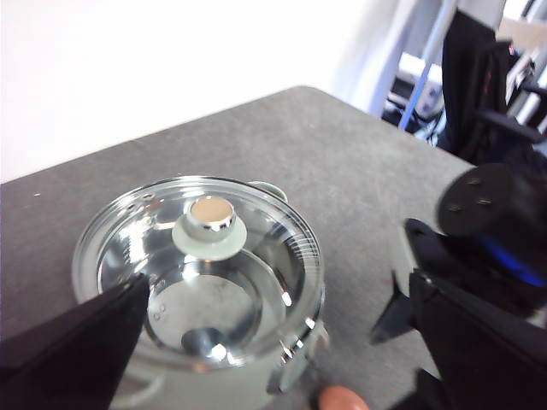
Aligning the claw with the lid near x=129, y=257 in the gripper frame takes 16.3 centimetres left and 13.0 centimetres down.
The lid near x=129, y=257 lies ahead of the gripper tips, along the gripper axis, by 26.2 centimetres.
